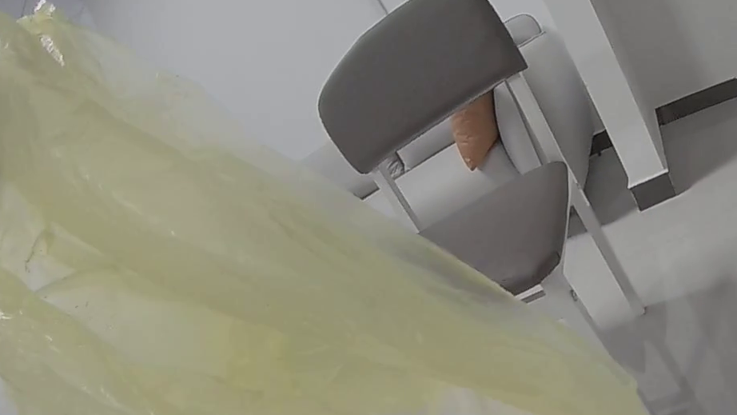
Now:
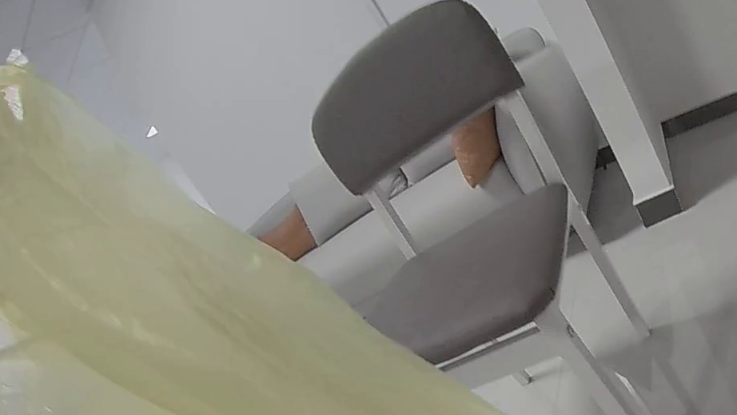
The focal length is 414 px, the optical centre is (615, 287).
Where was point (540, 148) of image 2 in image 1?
[541, 126]
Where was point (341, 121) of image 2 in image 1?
[347, 100]
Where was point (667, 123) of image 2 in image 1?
[661, 109]
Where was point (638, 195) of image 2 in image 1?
[633, 178]
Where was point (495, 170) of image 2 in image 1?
[492, 153]
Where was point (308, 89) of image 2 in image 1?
[305, 75]
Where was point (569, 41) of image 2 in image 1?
[567, 28]
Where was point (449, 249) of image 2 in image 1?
[453, 225]
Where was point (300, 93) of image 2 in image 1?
[297, 83]
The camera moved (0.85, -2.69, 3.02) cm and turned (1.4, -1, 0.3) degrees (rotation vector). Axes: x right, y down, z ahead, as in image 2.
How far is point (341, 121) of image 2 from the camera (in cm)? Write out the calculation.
In image 1: (347, 100)
Lens distortion: too large to triangulate
Estimated depth ~ 62.1 cm
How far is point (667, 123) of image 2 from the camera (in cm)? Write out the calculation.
In image 1: (661, 109)
Lens distortion: too large to triangulate
Estimated depth ~ 184.5 cm
